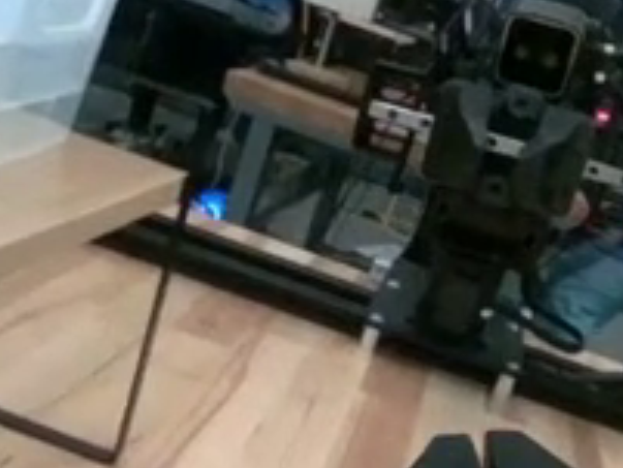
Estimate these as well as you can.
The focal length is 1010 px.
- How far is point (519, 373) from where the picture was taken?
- Approximately 75.1 centimetres
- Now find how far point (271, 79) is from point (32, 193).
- Approximately 200.6 centimetres
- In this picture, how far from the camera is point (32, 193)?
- Approximately 34.7 centimetres
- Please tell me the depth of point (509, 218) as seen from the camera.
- Approximately 72.2 centimetres
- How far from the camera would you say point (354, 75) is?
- Approximately 250.4 centimetres
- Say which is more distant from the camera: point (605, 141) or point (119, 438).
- Point (605, 141)
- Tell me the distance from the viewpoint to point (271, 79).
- Approximately 232.5 centimetres
